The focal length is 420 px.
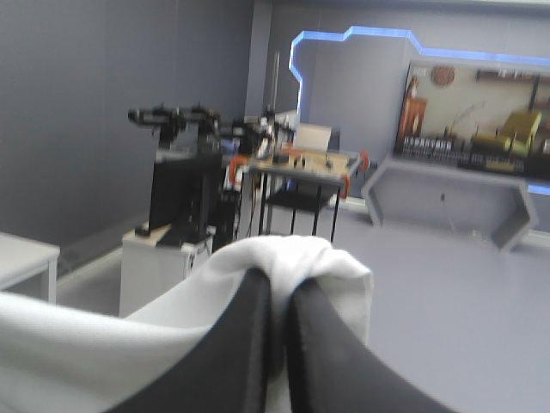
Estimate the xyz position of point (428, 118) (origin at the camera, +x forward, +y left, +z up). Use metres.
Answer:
(4.676, -1.691, 0.748)

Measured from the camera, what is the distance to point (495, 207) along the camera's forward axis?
4632 millimetres

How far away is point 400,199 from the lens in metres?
4.98

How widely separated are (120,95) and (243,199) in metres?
1.27

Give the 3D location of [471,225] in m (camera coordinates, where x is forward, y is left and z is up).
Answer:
(4.758, -2.195, -0.436)

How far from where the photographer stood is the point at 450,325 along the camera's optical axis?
111.98 inches

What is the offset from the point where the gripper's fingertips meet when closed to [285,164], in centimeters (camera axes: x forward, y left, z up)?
(270.0, -7.7, 17.8)

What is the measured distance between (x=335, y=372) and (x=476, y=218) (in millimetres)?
5170

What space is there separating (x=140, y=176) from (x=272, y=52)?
2.54 metres

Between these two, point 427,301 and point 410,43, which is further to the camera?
point 410,43

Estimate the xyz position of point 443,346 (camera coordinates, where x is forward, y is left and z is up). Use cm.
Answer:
(259.7, -102.4, -96.8)

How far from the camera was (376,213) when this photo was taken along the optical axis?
15.967ft

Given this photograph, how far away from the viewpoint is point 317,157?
3.06 meters

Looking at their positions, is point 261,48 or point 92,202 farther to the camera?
point 261,48

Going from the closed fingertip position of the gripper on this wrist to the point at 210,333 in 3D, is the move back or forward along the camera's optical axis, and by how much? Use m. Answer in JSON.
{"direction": "back", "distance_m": 0.038}

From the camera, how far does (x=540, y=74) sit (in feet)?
13.80

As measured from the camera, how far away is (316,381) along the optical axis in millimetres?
68

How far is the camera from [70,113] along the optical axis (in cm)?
280.8

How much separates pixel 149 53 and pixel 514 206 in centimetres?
394.7

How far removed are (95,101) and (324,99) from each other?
9.407 ft

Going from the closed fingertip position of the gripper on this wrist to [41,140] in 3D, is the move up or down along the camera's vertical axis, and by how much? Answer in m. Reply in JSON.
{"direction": "up", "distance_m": 0.315}

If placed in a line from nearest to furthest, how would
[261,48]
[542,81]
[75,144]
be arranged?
1. [75,144]
2. [542,81]
3. [261,48]

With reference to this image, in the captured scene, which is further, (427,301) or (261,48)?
(261,48)

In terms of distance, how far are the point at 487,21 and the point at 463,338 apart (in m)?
3.18

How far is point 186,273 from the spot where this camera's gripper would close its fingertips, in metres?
2.21

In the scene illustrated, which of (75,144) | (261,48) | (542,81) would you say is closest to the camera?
(75,144)

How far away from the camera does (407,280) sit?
3468 millimetres
